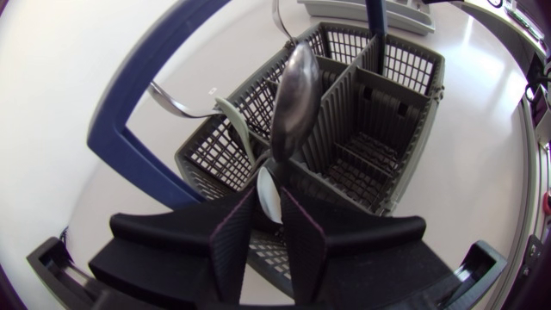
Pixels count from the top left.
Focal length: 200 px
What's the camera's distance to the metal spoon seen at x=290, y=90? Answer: 73 mm.
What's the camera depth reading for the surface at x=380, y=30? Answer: 146 mm.
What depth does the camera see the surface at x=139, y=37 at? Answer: 429 mm.
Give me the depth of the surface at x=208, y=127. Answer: 177 mm.
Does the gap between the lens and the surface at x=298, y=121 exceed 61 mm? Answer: Yes.
